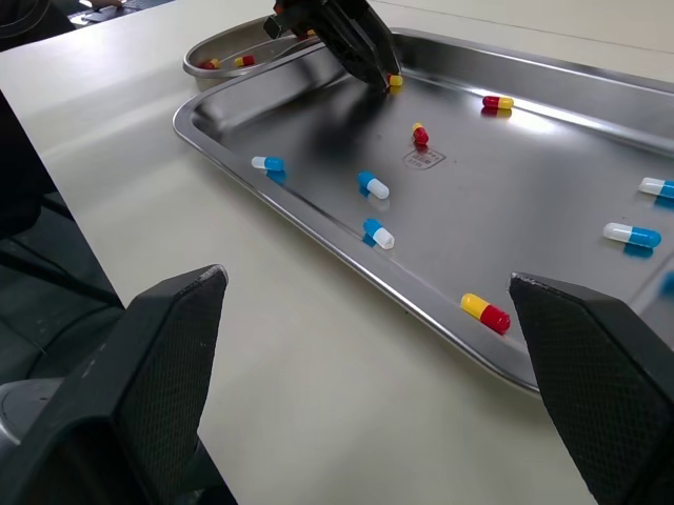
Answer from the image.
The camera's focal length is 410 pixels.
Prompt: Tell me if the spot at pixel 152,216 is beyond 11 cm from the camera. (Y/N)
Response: Y

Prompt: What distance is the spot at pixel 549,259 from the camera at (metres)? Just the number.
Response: 0.181

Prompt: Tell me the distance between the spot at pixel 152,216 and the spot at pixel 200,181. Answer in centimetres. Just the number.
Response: 3.8

